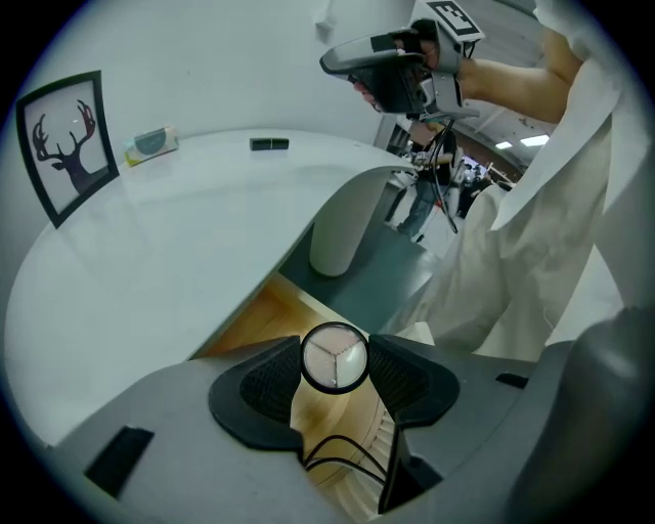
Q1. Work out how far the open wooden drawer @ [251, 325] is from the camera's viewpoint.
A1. 10.0 inches.

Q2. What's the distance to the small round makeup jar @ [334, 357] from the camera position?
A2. 3.6 inches.

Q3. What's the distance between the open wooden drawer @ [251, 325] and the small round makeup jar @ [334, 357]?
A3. 9.0 inches.

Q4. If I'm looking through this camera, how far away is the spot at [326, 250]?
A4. 33.8 inches.

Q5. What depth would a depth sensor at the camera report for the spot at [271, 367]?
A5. 2.4 inches.

